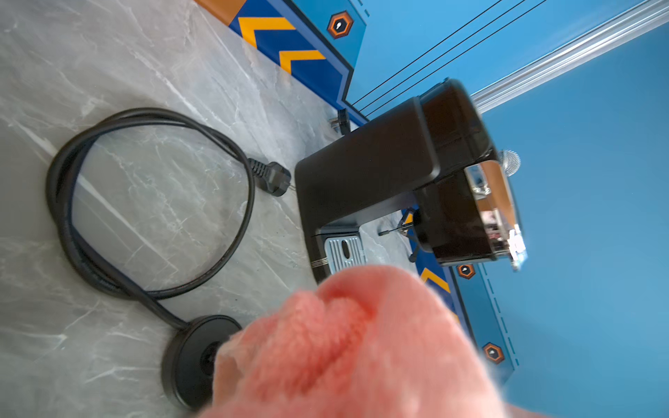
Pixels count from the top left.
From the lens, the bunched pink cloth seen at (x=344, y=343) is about sixty-eight millimetres away.
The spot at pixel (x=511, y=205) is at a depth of two hundred ten millimetres.
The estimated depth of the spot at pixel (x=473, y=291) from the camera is six hundred thirty-nine millimetres.
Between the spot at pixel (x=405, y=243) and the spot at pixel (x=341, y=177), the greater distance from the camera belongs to the spot at pixel (x=405, y=243).
